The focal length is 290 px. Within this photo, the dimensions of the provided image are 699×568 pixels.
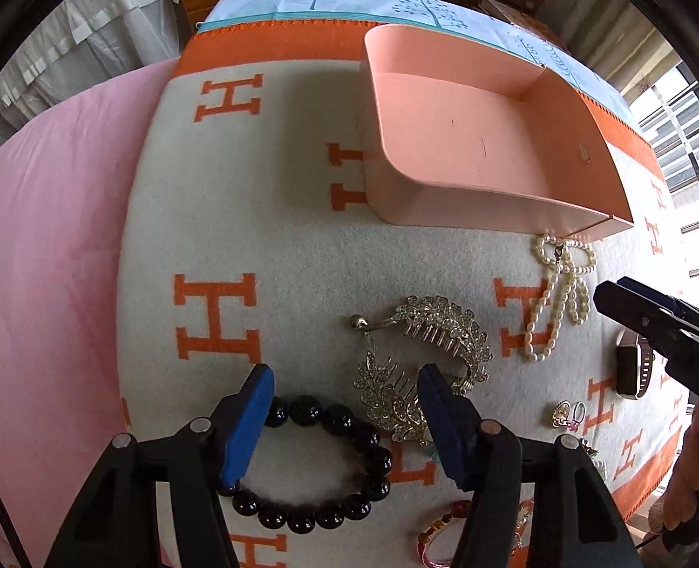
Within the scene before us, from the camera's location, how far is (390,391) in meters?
0.13

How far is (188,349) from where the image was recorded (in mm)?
125

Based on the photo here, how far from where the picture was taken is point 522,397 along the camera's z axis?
137mm

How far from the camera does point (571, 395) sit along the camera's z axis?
140 mm

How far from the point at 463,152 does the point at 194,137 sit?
0.17 m

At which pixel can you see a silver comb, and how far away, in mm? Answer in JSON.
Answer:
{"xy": [443, 317], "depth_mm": 136}

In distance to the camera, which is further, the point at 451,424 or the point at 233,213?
the point at 233,213

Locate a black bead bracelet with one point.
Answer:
(344, 495)

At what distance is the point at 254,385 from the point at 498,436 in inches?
3.19

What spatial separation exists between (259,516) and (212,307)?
112 mm

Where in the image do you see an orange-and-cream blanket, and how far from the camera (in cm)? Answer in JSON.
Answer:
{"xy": [297, 242], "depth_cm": 13.9}

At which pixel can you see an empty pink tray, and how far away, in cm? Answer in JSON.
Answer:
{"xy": [474, 135], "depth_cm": 16.0}

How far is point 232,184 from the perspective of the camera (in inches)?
5.55

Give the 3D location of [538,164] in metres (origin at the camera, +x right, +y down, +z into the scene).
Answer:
(0.138, -0.089, 0.163)

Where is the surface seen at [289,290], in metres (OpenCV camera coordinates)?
(-0.028, 0.003, 0.135)

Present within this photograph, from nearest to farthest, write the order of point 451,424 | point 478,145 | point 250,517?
point 451,424 → point 250,517 → point 478,145

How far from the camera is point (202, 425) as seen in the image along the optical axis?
0.07 metres

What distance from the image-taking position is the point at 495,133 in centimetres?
16.3

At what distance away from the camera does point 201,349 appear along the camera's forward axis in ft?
0.41

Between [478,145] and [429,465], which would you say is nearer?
[429,465]

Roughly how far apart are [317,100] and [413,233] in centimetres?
10.5
